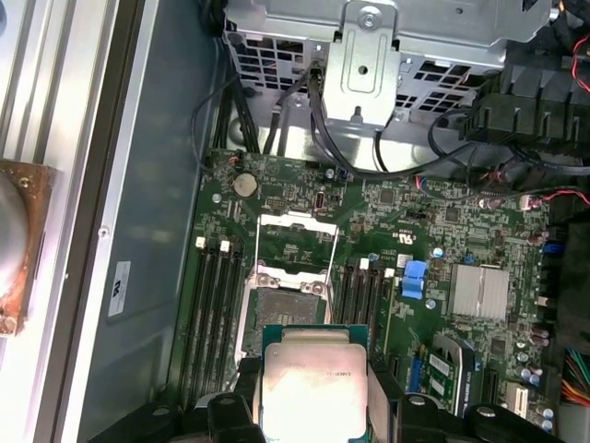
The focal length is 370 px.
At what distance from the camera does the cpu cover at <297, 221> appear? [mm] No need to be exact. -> 314
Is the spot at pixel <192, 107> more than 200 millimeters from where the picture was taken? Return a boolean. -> true
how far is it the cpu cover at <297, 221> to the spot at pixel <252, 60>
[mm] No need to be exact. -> 134
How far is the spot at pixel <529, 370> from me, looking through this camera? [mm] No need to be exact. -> 300
